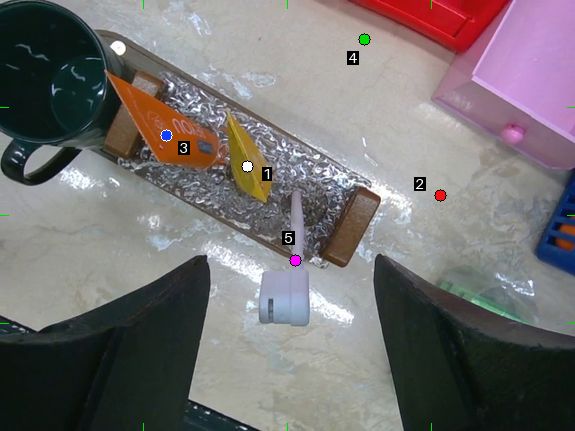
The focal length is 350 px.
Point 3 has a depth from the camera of 18.1 centimeters.
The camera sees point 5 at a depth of 18.8 centimeters.
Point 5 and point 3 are 9.3 centimeters apart.
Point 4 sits 34.0 centimeters from the camera.
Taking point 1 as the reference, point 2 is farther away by 18.9 centimeters.
